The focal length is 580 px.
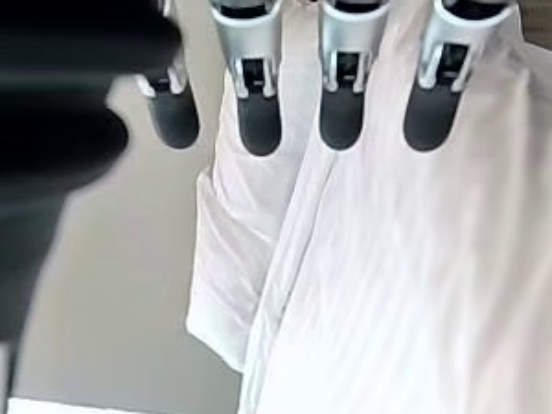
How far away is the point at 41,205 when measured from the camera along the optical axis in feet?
0.20

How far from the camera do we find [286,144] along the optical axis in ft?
3.72

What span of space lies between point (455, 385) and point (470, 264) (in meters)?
0.08

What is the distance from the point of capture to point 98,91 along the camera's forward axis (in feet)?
0.21

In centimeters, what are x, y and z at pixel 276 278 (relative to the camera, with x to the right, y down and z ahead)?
(0.2, 14.5, 115.8)

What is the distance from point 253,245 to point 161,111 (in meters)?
1.17

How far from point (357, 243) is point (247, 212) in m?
0.64

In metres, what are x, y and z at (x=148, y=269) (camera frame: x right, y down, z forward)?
(-0.358, 0.176, 1.606)

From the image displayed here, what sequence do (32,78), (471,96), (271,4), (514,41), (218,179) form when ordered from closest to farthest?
(32,78), (271,4), (471,96), (514,41), (218,179)

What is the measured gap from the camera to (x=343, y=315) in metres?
0.66

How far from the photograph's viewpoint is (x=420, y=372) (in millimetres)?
394

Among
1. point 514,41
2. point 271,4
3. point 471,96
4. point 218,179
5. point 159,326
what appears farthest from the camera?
point 159,326

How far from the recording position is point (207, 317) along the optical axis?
4.921 ft

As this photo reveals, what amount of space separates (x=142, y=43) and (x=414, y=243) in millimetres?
421

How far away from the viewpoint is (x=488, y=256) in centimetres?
36.2

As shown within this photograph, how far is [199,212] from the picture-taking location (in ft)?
4.52

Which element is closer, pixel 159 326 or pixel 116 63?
pixel 116 63

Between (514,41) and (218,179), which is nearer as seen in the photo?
(514,41)

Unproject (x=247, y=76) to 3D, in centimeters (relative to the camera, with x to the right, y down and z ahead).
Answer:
(-0.8, -3.5, 15.8)

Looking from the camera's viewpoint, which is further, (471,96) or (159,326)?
(159,326)

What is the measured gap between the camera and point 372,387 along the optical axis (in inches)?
19.64

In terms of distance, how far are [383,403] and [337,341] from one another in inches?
7.62

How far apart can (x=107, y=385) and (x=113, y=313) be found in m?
0.33
